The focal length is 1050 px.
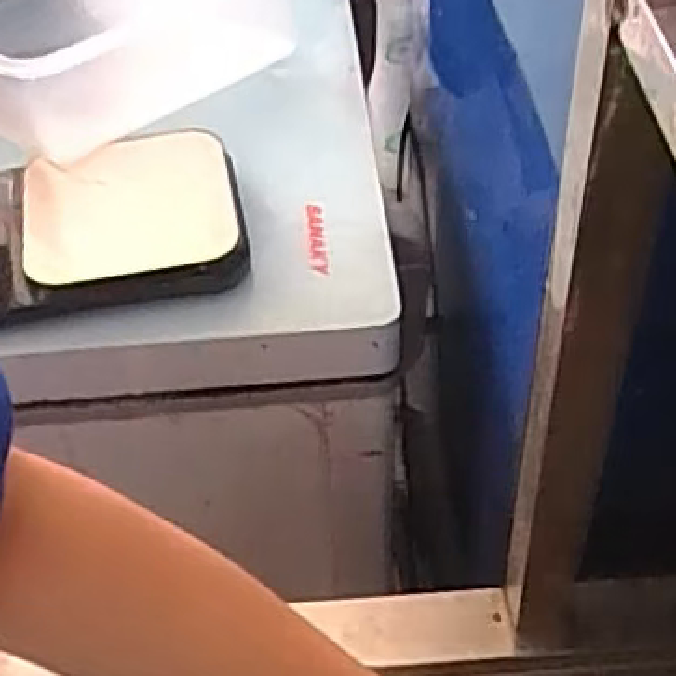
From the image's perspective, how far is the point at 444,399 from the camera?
1.549m

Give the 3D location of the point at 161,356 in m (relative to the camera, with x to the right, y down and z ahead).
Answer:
(-0.108, 0.011, 0.643)

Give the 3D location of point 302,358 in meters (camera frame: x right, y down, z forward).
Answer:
(-0.022, 0.013, 0.653)

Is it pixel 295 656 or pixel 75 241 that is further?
pixel 75 241

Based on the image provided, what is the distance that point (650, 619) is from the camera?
0.605 m

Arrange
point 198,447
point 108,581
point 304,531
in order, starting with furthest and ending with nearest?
point 304,531
point 198,447
point 108,581

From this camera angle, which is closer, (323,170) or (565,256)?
(565,256)

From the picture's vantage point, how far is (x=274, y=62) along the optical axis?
2.628 ft

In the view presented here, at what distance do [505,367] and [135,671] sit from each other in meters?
1.154

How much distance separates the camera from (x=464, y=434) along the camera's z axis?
5.144 feet

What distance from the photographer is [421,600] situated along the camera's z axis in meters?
0.603

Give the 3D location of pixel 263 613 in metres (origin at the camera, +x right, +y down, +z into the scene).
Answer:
(-0.029, 0.107, 0.412)

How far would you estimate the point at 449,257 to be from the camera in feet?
4.748

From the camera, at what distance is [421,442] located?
159.3 centimetres

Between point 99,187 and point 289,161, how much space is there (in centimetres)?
14.1

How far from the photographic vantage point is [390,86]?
1521 millimetres

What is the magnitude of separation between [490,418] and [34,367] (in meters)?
1.005

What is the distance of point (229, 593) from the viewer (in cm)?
40.9

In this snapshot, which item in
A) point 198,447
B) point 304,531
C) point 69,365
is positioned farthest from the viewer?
point 304,531

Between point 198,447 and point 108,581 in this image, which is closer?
point 108,581

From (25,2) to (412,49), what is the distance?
2.463ft

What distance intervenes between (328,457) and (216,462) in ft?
0.251

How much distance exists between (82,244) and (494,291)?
86.1 cm
